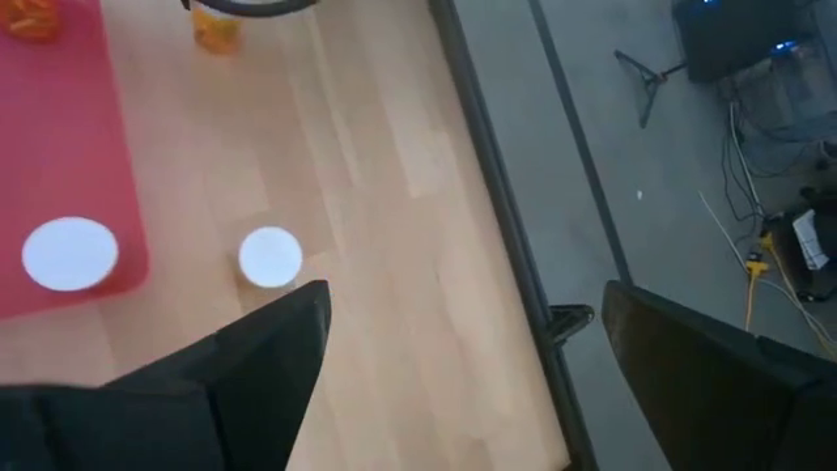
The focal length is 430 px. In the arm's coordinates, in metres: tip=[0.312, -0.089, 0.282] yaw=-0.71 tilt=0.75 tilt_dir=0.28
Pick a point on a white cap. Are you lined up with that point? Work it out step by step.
White cap: at (71, 247)
Where the gripper would land if lowered straight down: (272, 328)
Offset right in the picture ~ -0.134 m
Offset up in the picture ~ 0.044 m
Picture right, in the arm's axes = (cos(yaw), sin(yaw)) = (cos(-0.71), sin(-0.71)) = (0.758, -0.652)
Picture up, in the arm's axes = (-sin(yaw), cos(yaw)) = (0.652, 0.758)
Move = offset right * picture right + offset up * picture up = -0.134 * (0.758, -0.652) + 0.044 * (0.652, 0.758) = (-0.073, 0.121) m
New position = tip + move = (0.312, -0.089) + (-0.073, 0.121) = (0.239, 0.032) m
Distance to move = sqrt((-0.073)**2 + 0.121**2) = 0.141 m
Lined up (within 0.02 m)? 0.141 >= 0.02, so no
